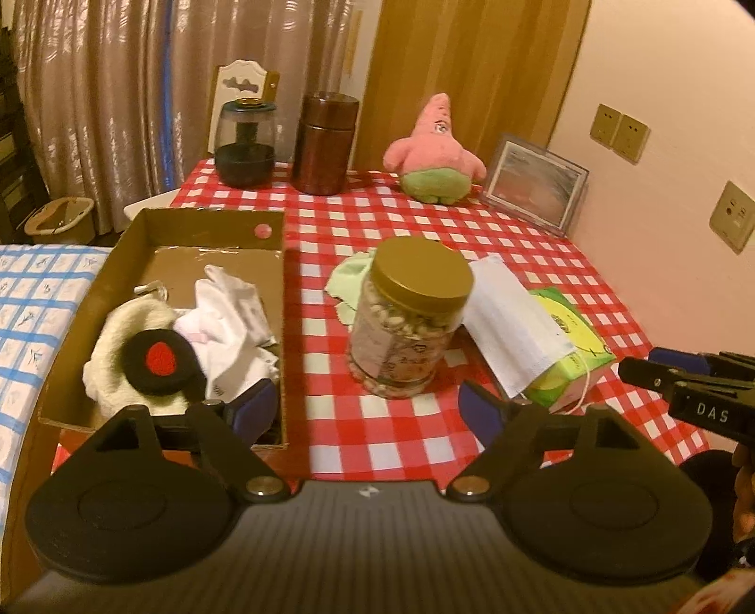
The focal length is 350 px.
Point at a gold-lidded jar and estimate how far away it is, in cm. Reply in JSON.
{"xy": [418, 282], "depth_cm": 28.9}
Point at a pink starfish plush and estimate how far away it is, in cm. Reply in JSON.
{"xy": [436, 169], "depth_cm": 66.6}
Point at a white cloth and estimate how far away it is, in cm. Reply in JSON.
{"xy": [512, 329], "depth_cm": 36.6}
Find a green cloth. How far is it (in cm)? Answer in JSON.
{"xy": [344, 284], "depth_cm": 47.7}
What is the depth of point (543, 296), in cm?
39.6
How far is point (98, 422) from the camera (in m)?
0.250
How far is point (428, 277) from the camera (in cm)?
29.6
